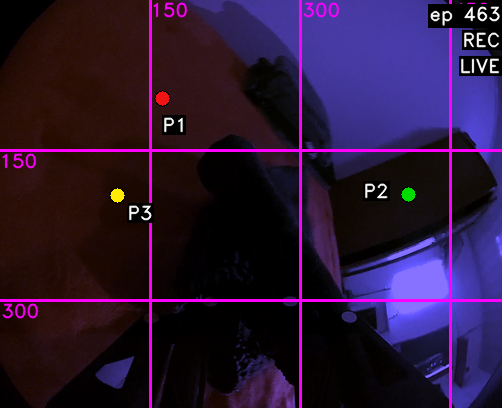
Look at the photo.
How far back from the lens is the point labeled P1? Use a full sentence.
From where the picture was taken, the point labeled P1 is about 0.192 m away.
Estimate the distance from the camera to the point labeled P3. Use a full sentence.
The camera sees the point labeled P3 at a depth of 0.133 m.
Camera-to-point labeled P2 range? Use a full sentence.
From where the picture was taken, the point labeled P2 is about 0.918 m away.
